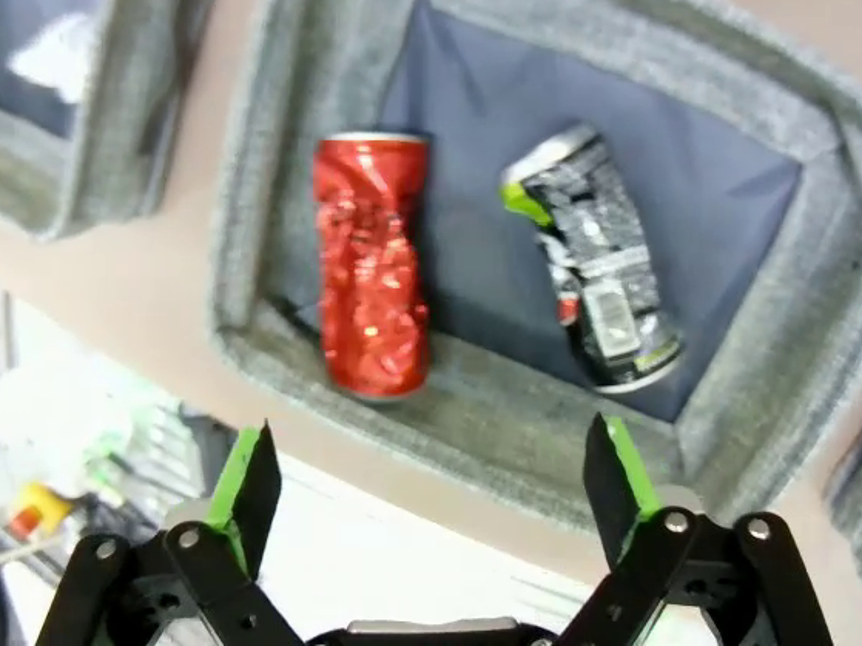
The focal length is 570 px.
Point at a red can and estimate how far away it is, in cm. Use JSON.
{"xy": [373, 265], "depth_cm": 25.5}
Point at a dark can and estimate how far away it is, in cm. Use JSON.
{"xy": [595, 265], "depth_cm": 22.9}
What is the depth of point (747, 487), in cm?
21.9
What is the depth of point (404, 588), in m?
0.57
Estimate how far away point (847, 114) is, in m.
0.17
